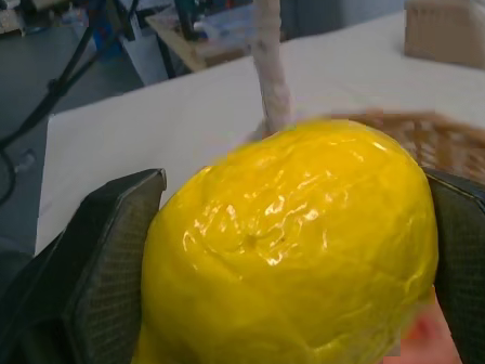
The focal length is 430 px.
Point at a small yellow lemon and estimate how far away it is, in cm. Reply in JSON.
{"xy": [291, 256], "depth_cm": 6.9}
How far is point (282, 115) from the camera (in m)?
0.26
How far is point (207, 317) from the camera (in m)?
0.07
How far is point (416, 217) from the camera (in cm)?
8.0
